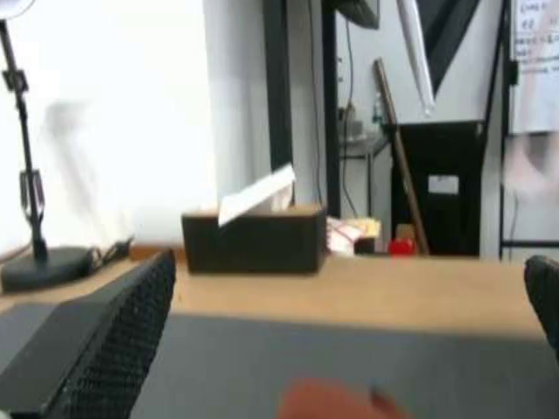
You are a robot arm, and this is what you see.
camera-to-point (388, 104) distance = 102.3in
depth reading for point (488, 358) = 16.6in
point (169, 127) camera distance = 34.0in
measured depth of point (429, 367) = 16.6in
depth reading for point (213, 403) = 15.9in
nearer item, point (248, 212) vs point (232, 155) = Point (248, 212)
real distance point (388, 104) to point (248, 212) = 81.9in
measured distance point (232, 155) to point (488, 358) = 24.1in
